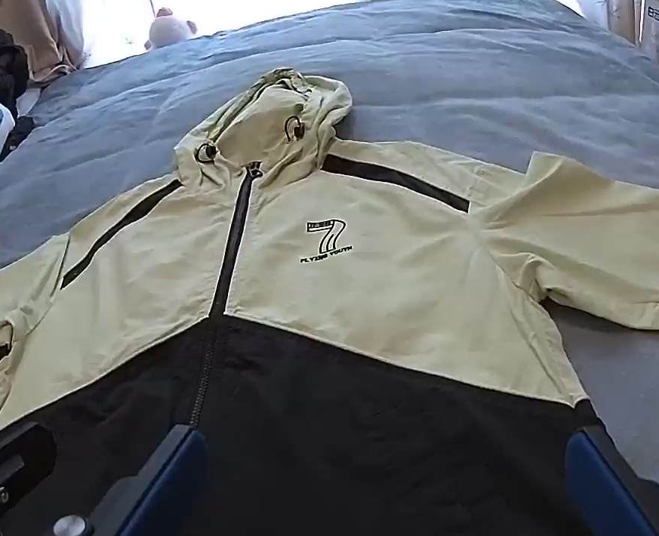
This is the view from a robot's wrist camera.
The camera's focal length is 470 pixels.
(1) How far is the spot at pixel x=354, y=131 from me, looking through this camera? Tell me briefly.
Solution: Close to 61.2 cm.
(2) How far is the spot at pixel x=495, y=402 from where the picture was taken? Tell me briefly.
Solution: Looks like 27.4 cm.
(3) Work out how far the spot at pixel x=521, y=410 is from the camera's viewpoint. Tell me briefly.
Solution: Depth: 26.4 cm.
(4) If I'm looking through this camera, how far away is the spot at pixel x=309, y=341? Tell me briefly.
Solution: Estimated at 35.4 cm.
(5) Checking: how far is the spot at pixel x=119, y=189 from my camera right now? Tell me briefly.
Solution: 65.1 cm from the camera.
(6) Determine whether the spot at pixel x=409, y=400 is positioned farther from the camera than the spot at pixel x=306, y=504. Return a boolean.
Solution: true
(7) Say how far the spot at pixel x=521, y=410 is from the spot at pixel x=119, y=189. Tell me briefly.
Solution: Roughly 62.6 cm in a straight line.
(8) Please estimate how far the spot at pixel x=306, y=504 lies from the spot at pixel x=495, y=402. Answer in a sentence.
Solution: The distance is about 13.6 cm.
